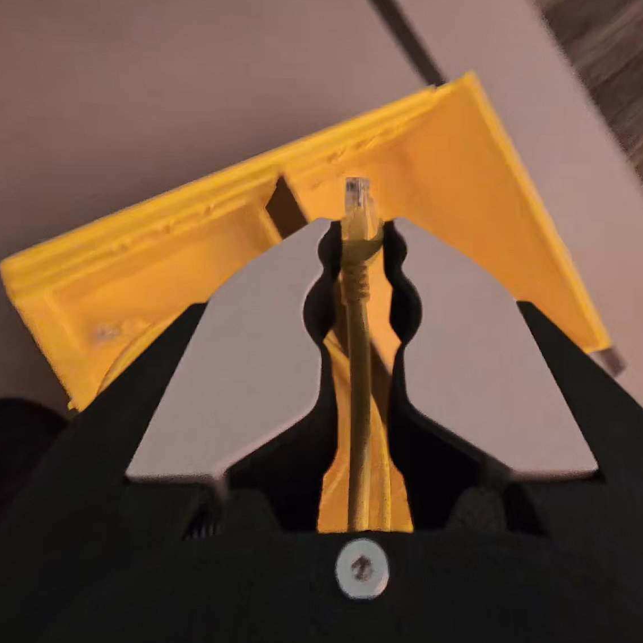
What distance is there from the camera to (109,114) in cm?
30.6

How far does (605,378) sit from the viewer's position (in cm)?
7.6

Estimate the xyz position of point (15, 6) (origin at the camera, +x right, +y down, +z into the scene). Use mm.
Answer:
(-197, -205, 288)

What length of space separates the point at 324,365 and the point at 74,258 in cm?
18.9

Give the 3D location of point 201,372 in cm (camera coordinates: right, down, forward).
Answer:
(-2.0, 0.8, 8.4)

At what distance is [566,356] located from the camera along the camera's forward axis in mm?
80

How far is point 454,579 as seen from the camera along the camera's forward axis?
5.3 cm

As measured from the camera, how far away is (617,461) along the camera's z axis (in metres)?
0.07

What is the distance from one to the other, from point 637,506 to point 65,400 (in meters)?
0.31

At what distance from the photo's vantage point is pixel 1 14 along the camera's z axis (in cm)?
28.6

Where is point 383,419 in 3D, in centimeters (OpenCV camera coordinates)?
(4.1, 5.8, 29.7)

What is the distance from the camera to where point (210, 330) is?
0.09 meters

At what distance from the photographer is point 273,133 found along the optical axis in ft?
1.11

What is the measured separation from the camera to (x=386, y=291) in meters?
0.36
